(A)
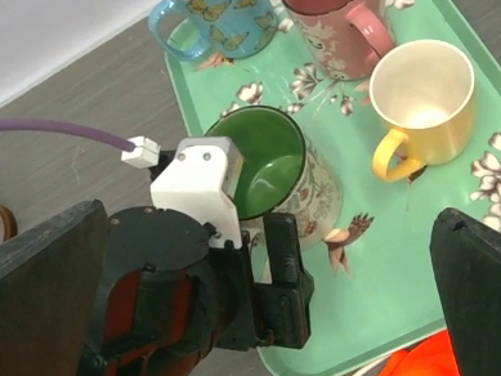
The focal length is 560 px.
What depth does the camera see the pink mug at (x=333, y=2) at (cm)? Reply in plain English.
About 49.7 cm.
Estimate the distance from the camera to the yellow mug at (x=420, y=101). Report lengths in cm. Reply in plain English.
The depth is 49.1 cm.
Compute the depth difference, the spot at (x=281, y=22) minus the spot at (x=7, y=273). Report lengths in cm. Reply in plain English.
Close to 53.5 cm.
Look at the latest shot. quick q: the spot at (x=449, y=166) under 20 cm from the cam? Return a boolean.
False
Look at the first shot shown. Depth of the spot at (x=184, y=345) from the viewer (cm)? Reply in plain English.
It's roughly 31.8 cm from the lens.
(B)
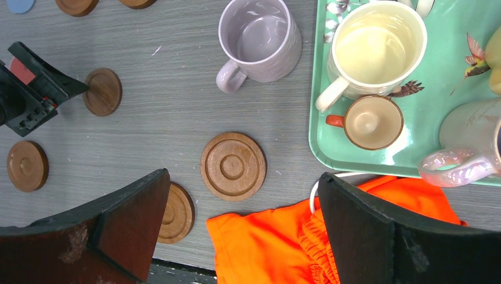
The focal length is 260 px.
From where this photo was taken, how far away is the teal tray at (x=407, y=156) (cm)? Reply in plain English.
Looks like 33.8 cm.
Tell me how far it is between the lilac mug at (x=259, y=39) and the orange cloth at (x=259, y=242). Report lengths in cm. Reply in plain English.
I'd say 30.8 cm.
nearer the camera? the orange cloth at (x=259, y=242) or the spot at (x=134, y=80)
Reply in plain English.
The orange cloth at (x=259, y=242) is closer to the camera.
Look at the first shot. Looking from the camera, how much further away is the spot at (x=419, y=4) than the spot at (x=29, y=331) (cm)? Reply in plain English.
Estimated 46.3 cm.
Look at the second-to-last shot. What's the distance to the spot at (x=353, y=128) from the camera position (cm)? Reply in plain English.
About 55.1 cm.
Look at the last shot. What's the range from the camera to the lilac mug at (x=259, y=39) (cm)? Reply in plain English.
38.8 cm or so.
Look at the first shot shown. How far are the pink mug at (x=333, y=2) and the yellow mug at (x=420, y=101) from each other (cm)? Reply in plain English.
My estimate is 12.1 cm.
